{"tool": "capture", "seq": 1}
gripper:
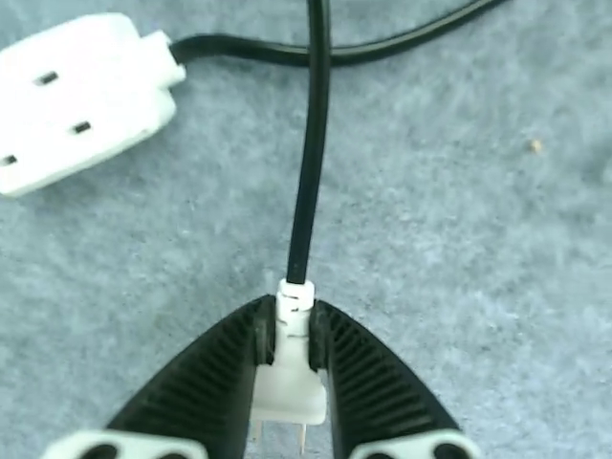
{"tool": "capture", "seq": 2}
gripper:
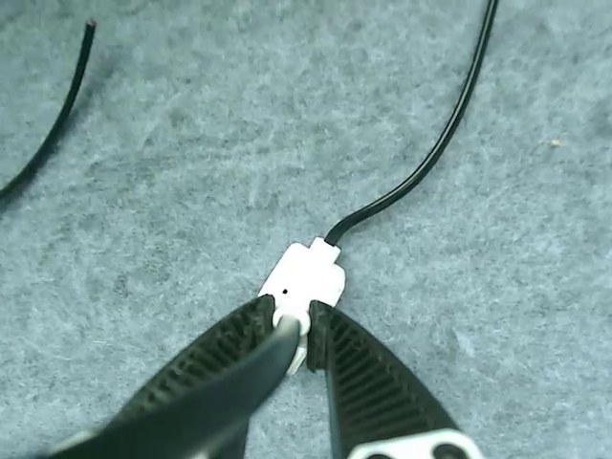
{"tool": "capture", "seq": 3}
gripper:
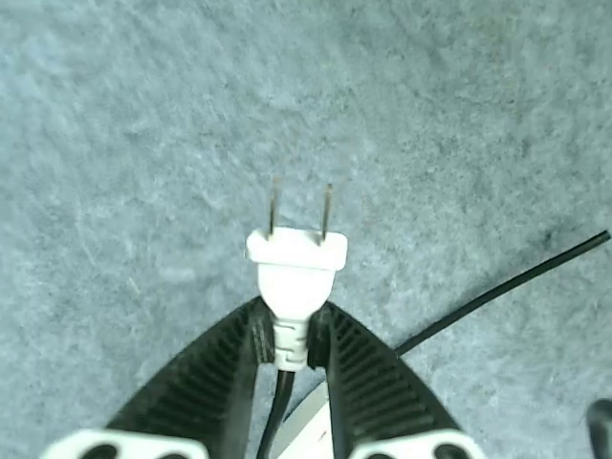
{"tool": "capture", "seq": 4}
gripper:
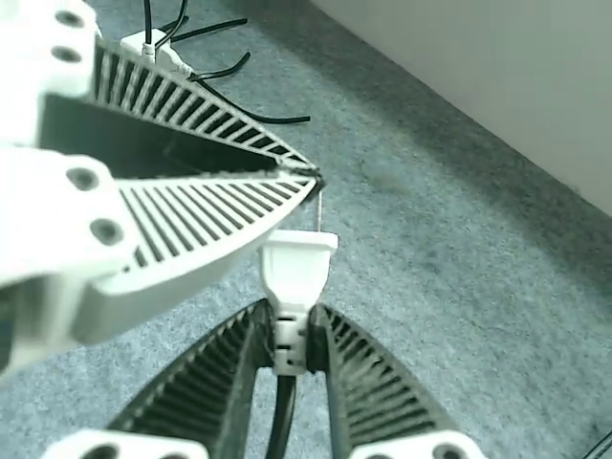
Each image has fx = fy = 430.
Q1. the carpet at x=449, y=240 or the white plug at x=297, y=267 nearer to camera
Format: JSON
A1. {"answer": "white plug"}

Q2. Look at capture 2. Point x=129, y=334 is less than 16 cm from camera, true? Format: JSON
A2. {"answer": false}

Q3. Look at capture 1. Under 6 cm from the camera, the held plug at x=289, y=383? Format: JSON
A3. {"answer": false}

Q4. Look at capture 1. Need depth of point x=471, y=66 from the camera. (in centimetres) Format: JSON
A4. {"answer_cm": 10.6}

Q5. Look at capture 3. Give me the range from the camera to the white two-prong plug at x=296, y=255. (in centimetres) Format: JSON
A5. {"answer_cm": 10.1}

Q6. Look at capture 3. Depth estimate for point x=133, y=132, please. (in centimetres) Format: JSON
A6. {"answer_cm": 17.3}

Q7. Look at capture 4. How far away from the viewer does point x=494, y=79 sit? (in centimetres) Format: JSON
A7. {"answer_cm": 44.3}

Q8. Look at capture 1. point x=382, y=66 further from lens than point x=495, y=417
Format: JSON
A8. {"answer": false}

